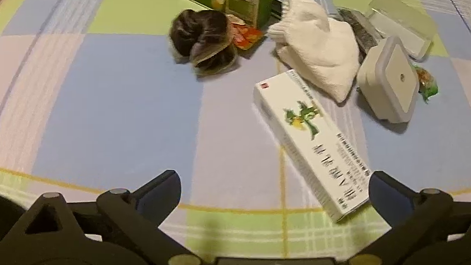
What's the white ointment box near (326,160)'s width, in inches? approximately 1.7 inches
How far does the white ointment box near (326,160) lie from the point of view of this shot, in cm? approximately 22.3 centimeters
